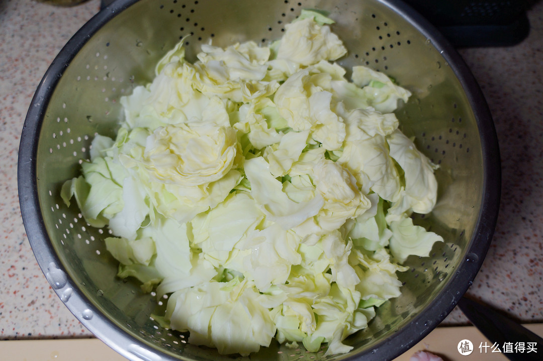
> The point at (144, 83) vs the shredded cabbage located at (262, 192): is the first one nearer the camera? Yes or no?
No.
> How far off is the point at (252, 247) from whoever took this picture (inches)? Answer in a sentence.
The point at (252, 247) lies at roughly 10.0 in from the camera.
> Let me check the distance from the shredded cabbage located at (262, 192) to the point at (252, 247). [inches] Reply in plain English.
Straight-line distance, the shredded cabbage located at (262, 192) to the point at (252, 247): 1.2 in.
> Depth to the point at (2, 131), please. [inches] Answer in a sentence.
The point at (2, 131) sits 12.8 in from the camera.
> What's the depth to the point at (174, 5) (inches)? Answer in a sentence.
Seen from the camera, the point at (174, 5) lies at a depth of 11.3 in.
